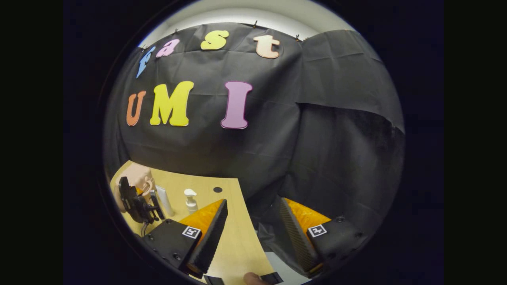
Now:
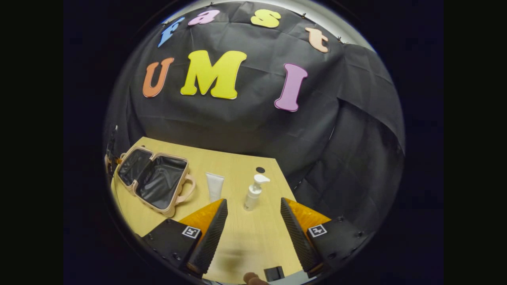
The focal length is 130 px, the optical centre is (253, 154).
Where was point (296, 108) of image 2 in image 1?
[246, 124]
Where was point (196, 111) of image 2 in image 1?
[161, 138]
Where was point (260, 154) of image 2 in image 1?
[221, 175]
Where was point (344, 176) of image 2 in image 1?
[316, 186]
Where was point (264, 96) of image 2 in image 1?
[210, 119]
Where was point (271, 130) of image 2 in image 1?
[226, 149]
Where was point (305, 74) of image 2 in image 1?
[250, 87]
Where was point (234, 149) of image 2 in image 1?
[197, 172]
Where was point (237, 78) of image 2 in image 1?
[187, 106]
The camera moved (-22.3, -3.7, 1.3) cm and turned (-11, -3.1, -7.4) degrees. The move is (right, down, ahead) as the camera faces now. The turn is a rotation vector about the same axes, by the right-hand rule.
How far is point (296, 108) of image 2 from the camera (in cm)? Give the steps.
In image 1: (246, 124)
Lens distortion: too large to triangulate
Depth ≈ 72.0 cm
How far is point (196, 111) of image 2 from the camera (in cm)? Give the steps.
In image 1: (161, 138)
Lens distortion: too large to triangulate
Depth ≈ 67.1 cm
